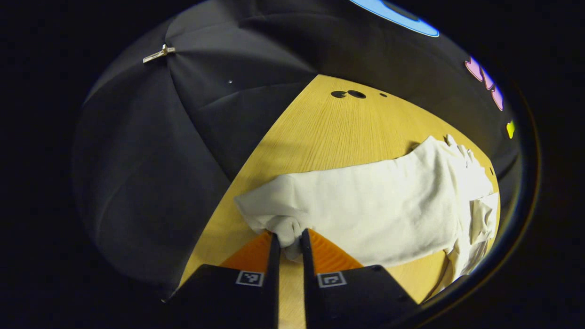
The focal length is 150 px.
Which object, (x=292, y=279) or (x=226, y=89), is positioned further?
(x=226, y=89)

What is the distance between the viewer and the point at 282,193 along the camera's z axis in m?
0.161

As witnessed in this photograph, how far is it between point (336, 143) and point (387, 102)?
0.306m

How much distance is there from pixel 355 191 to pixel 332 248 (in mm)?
107

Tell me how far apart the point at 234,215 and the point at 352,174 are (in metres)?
0.170

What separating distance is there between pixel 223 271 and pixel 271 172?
0.547 feet

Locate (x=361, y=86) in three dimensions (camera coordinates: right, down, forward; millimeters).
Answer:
(239, -312, 419)

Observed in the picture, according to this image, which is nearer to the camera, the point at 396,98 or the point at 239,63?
the point at 239,63

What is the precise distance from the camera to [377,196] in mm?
175

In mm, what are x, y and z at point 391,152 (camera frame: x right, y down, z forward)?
(180, -26, 231)

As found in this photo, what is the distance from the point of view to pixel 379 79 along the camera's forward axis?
36.6cm

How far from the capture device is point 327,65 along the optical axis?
0.377 metres

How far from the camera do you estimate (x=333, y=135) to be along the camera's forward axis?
0.844 feet

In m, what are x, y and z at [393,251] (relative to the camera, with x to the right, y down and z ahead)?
(0.123, 0.118, 0.122)

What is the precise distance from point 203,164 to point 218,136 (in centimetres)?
12.7

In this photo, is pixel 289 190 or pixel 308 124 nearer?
pixel 289 190

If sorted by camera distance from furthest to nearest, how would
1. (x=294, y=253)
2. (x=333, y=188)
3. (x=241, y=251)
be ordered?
(x=333, y=188)
(x=294, y=253)
(x=241, y=251)

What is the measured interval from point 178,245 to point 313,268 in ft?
1.968

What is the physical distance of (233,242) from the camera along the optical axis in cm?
15.0

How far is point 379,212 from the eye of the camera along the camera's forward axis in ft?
0.526

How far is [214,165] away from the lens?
20.31 inches

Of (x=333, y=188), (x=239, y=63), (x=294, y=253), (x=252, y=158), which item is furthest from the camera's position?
(x=239, y=63)

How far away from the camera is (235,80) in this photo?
375 millimetres
